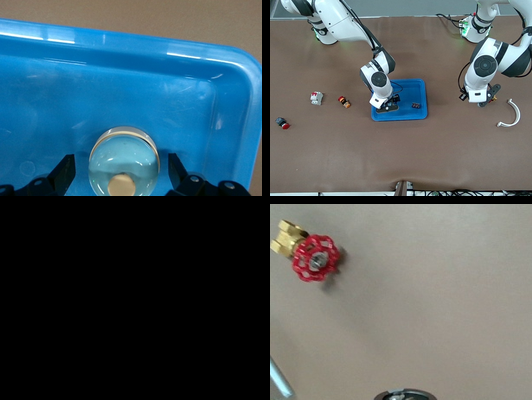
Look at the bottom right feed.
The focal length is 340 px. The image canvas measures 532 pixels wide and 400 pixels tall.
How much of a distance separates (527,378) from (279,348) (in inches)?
11.11

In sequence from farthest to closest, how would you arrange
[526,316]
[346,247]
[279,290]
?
[279,290], [346,247], [526,316]

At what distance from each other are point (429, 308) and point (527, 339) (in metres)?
0.102

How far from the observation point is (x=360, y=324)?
1.213ft

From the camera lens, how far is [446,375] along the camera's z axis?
342mm

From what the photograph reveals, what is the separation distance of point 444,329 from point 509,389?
0.089 meters

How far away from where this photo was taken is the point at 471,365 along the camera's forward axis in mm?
334

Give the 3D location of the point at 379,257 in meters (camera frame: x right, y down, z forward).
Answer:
(-0.022, -0.047, 0.361)

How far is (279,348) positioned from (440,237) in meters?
0.228

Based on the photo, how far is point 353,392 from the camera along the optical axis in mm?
374

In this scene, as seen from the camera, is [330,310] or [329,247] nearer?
[329,247]

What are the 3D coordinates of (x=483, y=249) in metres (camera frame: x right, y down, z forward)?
(0.081, -0.051, 0.328)

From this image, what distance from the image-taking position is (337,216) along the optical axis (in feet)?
1.228

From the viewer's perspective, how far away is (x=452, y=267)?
1.107 ft

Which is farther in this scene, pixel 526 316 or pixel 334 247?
pixel 334 247

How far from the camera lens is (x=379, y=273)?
36.1 cm

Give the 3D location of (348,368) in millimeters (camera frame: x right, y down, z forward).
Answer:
(-59, 75, 376)

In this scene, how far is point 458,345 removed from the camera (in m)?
0.337

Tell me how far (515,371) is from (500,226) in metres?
0.142

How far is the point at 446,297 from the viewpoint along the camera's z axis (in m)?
0.340

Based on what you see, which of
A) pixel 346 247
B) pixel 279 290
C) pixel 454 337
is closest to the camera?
pixel 454 337

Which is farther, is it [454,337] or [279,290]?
[279,290]

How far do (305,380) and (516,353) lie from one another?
0.787ft
